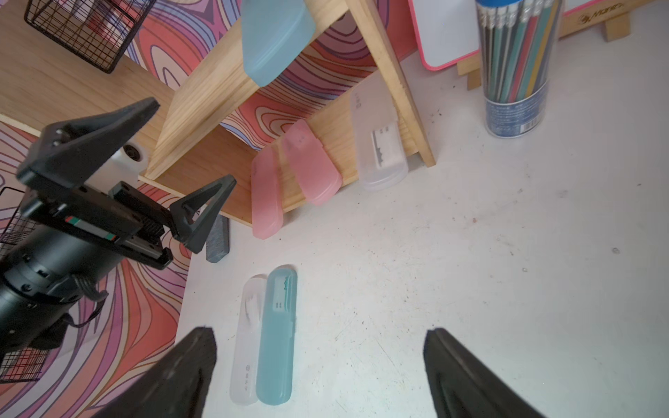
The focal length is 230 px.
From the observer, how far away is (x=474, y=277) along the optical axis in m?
0.31

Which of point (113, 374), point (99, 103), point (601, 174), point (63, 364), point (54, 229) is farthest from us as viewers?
point (113, 374)

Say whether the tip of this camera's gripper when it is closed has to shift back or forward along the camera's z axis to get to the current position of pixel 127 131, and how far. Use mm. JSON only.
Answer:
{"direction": "forward", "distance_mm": 81}

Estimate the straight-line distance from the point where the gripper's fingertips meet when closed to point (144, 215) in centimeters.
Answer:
23.3

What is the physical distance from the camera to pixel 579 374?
0.23 m

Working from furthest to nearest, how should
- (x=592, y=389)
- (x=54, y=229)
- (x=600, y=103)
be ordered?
(x=600, y=103), (x=592, y=389), (x=54, y=229)

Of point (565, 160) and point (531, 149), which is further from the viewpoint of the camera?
point (531, 149)

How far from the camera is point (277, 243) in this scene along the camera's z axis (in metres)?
0.56

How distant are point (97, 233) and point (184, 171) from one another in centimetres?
28.5

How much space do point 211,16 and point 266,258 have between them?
49.8 centimetres

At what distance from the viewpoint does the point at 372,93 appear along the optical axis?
0.42 metres

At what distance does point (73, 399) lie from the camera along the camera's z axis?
523 mm

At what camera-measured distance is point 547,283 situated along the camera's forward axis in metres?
0.27

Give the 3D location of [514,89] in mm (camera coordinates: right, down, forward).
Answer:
(226, -131, 275)

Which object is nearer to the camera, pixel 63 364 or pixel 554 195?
pixel 554 195

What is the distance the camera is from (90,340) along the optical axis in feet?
1.88

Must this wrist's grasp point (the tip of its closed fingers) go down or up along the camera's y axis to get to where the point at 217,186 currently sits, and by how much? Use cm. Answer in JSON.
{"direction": "up", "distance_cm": 7.4}

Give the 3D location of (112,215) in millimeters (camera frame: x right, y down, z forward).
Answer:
(-160, 5, 178)

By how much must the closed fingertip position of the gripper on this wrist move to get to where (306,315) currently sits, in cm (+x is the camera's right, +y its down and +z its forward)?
(-3.1, 13.8, 34.6)

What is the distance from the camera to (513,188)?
1.042 feet

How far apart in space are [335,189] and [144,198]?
271 millimetres

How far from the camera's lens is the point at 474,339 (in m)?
0.29

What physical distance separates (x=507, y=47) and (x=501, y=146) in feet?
0.49

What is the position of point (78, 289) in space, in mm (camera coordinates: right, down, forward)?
(-200, 62, 191)

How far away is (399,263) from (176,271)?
74.2cm

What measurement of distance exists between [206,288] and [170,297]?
174 millimetres

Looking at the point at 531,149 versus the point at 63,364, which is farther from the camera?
the point at 63,364
